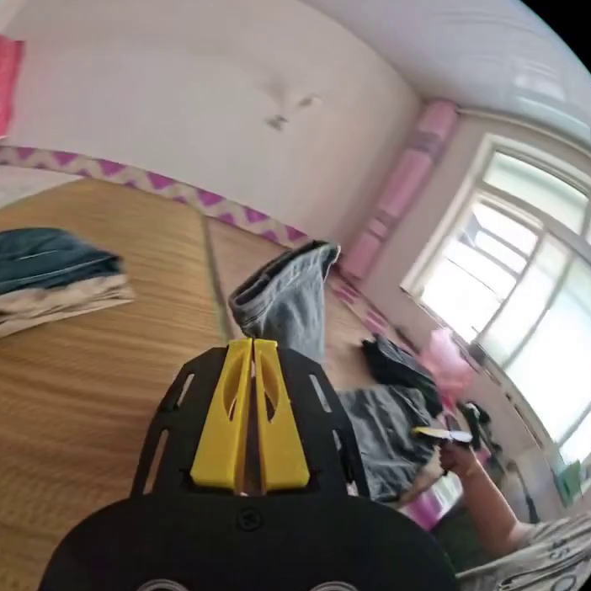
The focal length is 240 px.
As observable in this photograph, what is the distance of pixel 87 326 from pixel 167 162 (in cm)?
197.9

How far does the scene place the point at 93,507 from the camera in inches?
5.92

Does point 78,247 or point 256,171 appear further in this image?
point 256,171

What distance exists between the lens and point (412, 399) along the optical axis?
0.908 meters

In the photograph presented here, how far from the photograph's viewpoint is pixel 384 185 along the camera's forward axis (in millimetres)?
2780

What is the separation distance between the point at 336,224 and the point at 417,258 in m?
1.012

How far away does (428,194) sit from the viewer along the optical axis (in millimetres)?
2424

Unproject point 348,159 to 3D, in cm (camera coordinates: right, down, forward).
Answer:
(62.4, -151.1, 244.2)

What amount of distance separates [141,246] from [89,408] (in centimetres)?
80.8

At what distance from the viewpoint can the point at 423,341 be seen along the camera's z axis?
2.114 meters

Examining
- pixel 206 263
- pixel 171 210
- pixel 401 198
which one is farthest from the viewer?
pixel 401 198

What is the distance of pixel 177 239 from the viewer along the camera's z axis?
117.1cm

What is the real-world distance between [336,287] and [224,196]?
4.517ft

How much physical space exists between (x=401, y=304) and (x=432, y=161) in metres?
1.716

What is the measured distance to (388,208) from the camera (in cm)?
257.6

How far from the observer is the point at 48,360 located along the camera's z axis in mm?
278

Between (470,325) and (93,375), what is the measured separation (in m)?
2.660

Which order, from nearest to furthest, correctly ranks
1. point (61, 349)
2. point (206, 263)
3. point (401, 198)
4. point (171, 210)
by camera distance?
1. point (61, 349)
2. point (206, 263)
3. point (171, 210)
4. point (401, 198)

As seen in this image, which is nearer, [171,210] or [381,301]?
[171,210]

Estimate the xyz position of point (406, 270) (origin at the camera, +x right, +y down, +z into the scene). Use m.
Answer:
(1.194, -0.295, 2.465)

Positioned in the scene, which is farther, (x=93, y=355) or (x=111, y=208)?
(x=111, y=208)

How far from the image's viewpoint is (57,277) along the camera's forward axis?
1.239ft

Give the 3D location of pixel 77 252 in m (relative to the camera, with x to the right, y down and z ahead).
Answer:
(-0.564, -0.144, 0.460)
